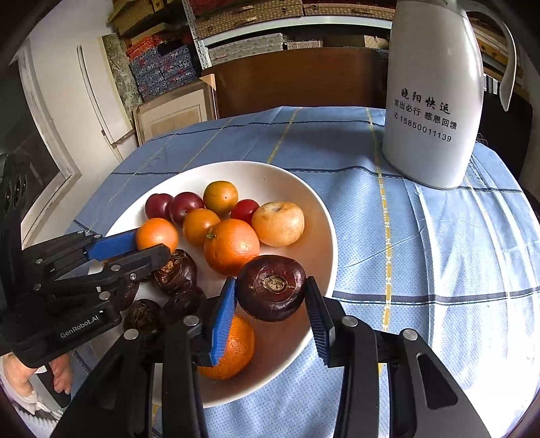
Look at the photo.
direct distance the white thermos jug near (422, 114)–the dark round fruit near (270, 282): 0.23 m.
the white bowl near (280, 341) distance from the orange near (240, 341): 0.03 m.
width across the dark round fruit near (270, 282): 0.04 m.
